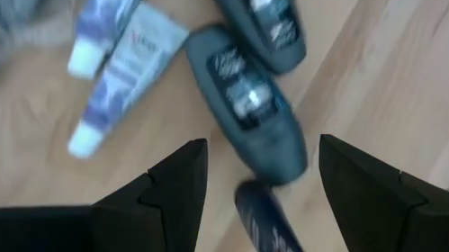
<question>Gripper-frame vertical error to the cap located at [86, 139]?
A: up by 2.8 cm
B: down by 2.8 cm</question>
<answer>B</answer>
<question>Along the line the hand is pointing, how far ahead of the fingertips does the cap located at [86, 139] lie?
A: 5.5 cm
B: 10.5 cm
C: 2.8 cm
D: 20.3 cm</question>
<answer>A</answer>
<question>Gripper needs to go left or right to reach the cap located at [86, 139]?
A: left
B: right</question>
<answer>A</answer>
